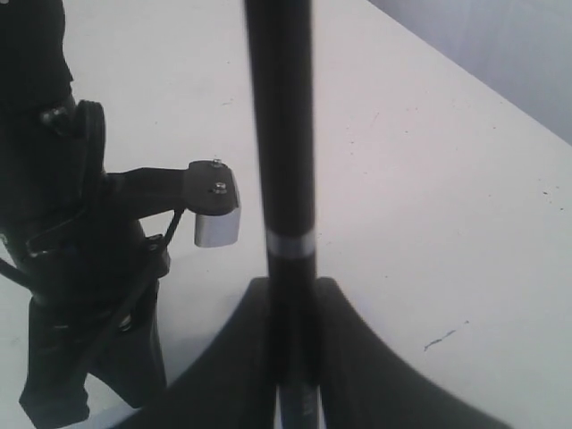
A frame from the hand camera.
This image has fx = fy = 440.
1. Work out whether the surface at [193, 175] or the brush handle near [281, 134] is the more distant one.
the surface at [193, 175]
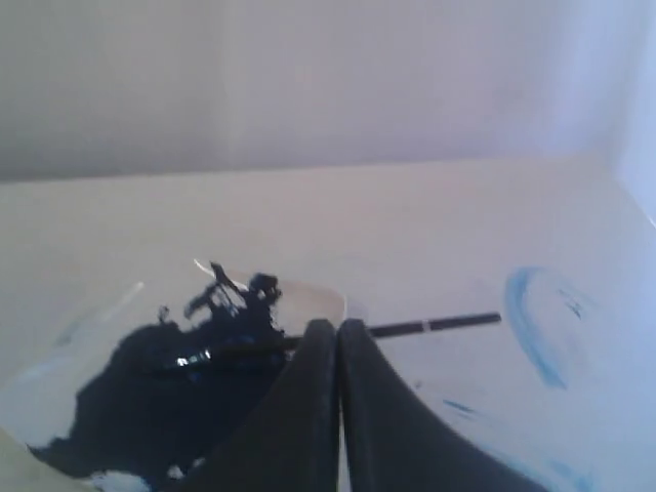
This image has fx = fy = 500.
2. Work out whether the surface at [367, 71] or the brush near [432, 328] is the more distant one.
the surface at [367, 71]
